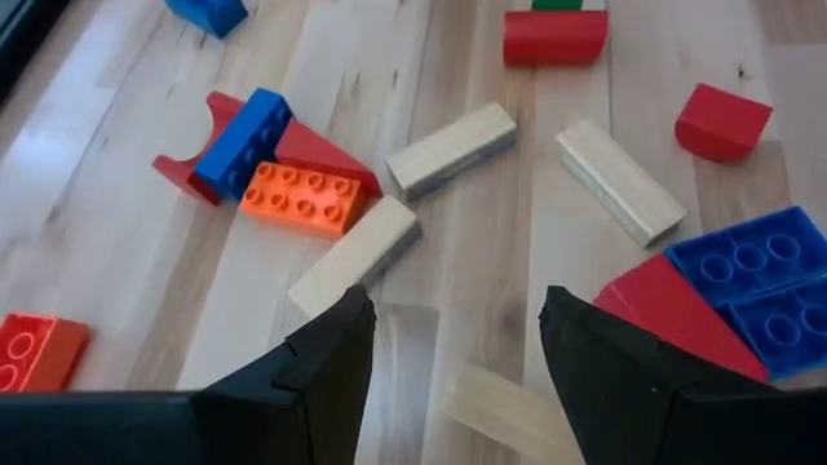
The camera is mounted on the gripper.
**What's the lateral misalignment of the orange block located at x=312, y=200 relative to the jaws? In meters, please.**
Seen from the wrist camera, the orange block located at x=312, y=200 is offset from the fingertips by 0.068 m to the left.

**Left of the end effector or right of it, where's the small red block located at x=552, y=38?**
With the gripper as reference, the small red block located at x=552, y=38 sits to the right.

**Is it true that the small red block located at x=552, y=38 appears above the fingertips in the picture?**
Yes.

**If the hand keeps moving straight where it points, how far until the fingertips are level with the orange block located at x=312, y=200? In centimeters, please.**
Measured along the approach axis, the fingertips are short of the orange block located at x=312, y=200 by 12.4 cm.

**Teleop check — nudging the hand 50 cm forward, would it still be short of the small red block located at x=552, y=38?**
no

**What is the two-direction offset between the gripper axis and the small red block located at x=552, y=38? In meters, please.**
To line the gripper up with the small red block located at x=552, y=38 in its own frame, it should move 0.072 m to the right and 0.083 m up.

